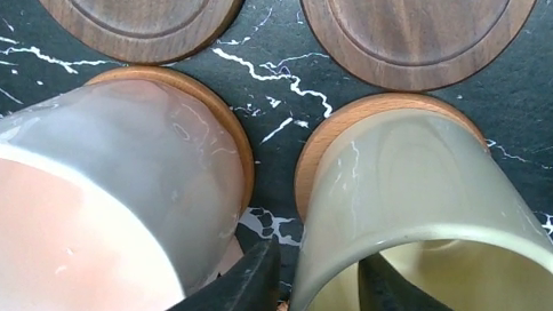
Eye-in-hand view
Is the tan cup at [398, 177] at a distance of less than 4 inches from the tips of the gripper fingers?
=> Yes
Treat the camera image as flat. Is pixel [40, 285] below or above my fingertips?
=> Below
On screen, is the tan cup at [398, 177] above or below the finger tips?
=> Above
